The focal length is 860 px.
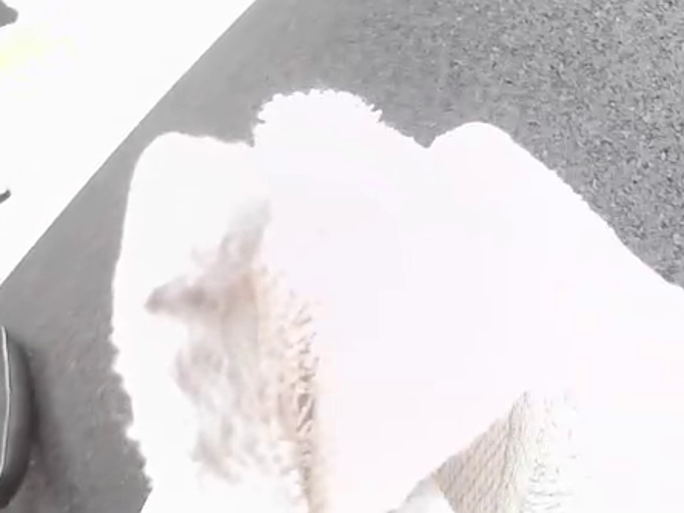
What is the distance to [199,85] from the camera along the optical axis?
43.5 cm

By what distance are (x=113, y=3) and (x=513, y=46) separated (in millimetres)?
433

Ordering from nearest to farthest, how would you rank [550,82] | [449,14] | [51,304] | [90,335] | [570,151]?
[570,151] < [550,82] < [449,14] < [90,335] < [51,304]

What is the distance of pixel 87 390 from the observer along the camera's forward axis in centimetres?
35.9

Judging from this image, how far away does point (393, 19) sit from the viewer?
0.35 metres

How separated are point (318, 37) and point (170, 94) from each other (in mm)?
109

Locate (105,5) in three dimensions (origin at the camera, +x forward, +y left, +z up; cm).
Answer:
(64.5, 19.0, 20.7)

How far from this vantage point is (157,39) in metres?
0.52

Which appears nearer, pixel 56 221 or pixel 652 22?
pixel 652 22

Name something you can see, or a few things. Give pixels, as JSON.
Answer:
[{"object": "bunched towel", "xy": [407, 256]}]

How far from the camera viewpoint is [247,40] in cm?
42.7

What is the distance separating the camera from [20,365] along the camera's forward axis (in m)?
0.39

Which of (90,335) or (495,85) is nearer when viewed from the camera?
(495,85)

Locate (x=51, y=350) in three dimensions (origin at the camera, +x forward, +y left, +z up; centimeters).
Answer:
(39.8, 14.2, -4.6)

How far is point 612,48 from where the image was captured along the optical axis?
265 millimetres

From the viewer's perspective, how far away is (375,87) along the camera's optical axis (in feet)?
1.10

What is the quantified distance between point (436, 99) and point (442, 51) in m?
0.02
